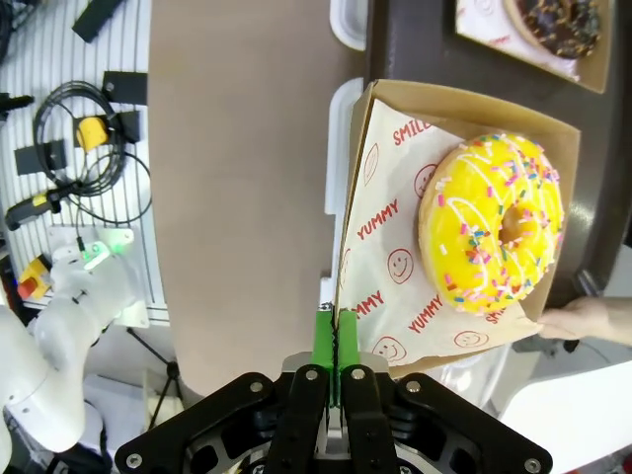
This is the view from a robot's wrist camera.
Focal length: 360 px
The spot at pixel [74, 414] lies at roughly 42 cm from the camera.
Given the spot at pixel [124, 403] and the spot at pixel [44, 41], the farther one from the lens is the spot at pixel [124, 403].
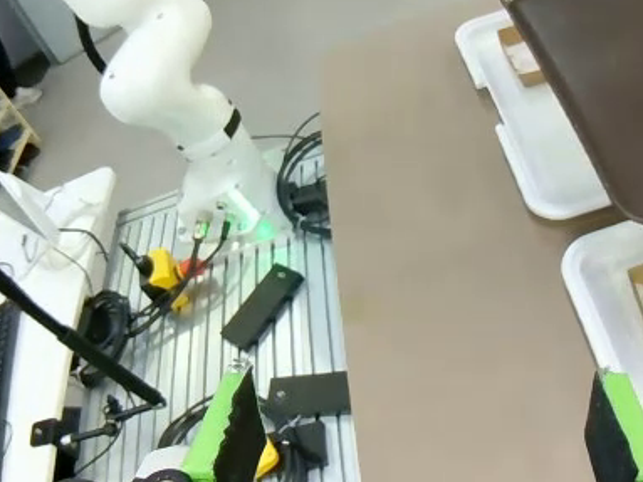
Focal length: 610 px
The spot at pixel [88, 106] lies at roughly 356 cm from the camera.
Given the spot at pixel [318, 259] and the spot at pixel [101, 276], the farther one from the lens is the spot at pixel [101, 276].
